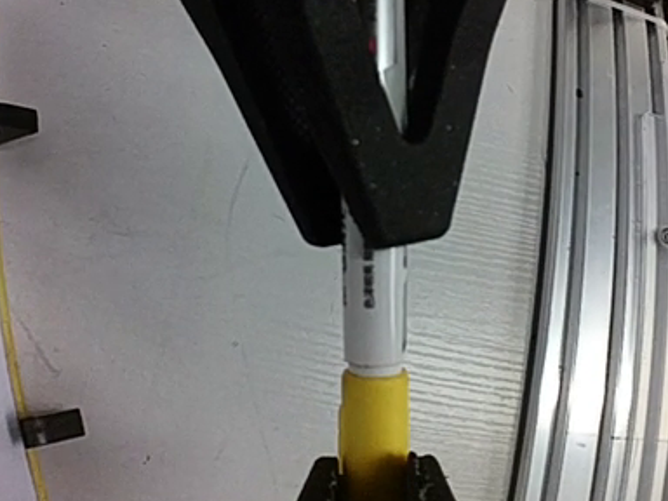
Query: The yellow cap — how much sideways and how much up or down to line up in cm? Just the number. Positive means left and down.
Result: +0.1, -1.4
